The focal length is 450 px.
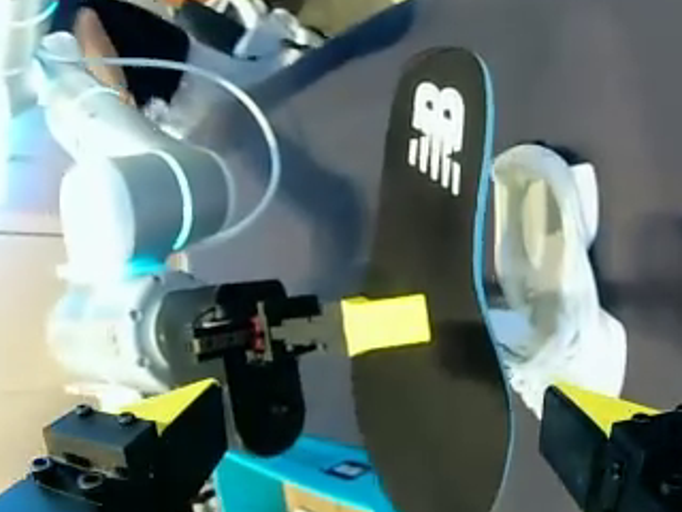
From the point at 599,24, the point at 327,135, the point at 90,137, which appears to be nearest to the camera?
the point at 599,24

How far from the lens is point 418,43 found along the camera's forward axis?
1.822 feet

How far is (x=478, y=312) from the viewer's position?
0.639ft

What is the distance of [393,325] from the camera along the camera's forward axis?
0.697 feet

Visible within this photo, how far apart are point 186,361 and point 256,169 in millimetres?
590

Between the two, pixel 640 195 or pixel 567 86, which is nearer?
pixel 640 195

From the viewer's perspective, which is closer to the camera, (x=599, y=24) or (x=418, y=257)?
(x=418, y=257)

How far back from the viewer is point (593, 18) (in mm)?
386

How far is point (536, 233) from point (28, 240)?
2094 mm

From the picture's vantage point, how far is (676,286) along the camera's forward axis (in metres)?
0.34

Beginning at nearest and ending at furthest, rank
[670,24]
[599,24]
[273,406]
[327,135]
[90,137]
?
[273,406], [670,24], [599,24], [90,137], [327,135]

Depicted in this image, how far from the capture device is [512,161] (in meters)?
0.35

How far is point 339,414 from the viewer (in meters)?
0.67

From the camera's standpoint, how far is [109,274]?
1.174 ft

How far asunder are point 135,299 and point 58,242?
6.312 feet

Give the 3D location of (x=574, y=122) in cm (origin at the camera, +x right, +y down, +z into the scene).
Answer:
(24.4, -13.8, 41.4)

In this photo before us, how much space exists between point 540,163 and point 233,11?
1.54 m

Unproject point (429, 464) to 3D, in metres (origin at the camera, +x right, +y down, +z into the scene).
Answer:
(0.043, 0.108, 0.213)

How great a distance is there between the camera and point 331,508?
68.2 cm

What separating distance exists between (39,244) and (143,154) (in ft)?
6.03

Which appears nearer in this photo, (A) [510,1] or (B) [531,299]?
(B) [531,299]

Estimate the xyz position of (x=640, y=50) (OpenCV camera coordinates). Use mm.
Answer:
(305, -208, 353)

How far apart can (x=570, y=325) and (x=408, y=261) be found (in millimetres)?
198
